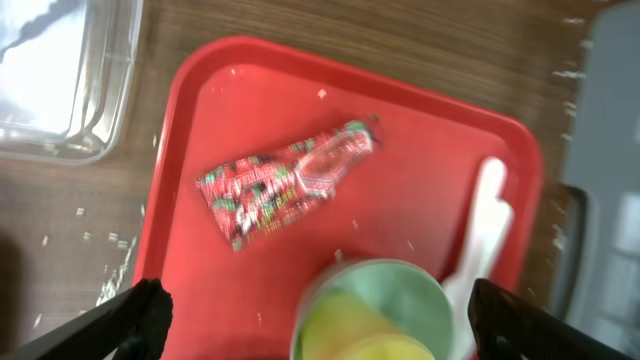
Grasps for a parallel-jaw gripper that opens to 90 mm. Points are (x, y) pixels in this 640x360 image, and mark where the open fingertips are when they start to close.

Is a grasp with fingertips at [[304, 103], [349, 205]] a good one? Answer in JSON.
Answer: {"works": true}

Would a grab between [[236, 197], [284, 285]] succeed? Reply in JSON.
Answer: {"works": false, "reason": "finger_hits_object"}

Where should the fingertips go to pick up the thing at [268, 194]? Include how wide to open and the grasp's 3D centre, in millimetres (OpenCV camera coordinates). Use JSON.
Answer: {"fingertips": [[278, 133], [318, 217]], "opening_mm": 68, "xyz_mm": [-15, -3, 235]}

